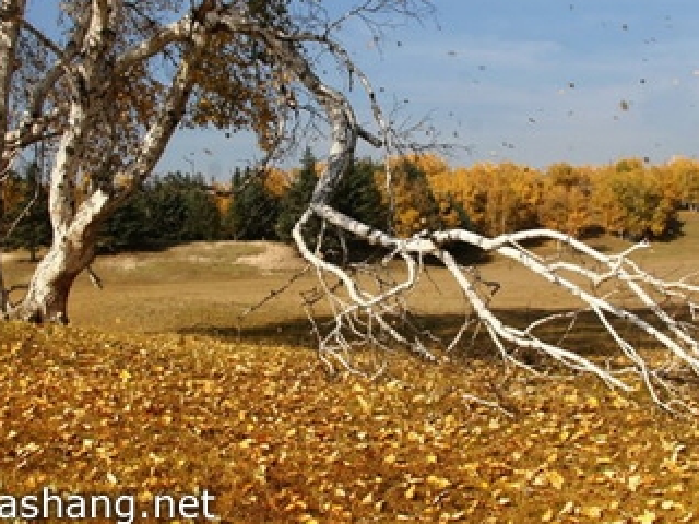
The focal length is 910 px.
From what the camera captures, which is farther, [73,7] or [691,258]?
[691,258]

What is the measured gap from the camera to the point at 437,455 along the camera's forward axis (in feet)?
28.7

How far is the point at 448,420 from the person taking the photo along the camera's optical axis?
1007 cm

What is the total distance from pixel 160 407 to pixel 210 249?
181 ft

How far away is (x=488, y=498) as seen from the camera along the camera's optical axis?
25.1ft

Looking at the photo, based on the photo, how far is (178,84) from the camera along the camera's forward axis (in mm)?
15299

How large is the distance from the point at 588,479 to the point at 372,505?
6.65ft

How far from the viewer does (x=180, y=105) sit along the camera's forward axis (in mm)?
15519

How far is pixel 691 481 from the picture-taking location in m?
7.96

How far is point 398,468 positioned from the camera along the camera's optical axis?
831 cm

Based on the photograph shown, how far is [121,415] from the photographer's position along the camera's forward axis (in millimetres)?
9512

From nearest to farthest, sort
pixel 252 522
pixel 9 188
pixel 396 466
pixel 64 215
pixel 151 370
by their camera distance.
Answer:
pixel 252 522 < pixel 396 466 < pixel 151 370 < pixel 64 215 < pixel 9 188

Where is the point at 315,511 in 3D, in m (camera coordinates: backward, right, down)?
(-7.30, -0.26, 1.95)

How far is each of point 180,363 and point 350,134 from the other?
4.43 m

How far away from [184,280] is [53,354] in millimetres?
44601

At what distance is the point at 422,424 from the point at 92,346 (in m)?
5.72

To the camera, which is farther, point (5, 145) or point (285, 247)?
point (285, 247)

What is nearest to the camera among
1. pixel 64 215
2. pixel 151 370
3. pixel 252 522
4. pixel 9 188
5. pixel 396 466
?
pixel 252 522

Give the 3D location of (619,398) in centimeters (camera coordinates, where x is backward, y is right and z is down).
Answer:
(-1091, 324, 163)

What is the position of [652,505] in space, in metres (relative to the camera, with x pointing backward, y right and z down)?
(-7.42, 2.46, 1.97)

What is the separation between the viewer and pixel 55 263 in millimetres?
15944

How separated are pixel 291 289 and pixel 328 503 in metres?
35.4

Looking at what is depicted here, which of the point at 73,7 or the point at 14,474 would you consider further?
the point at 73,7
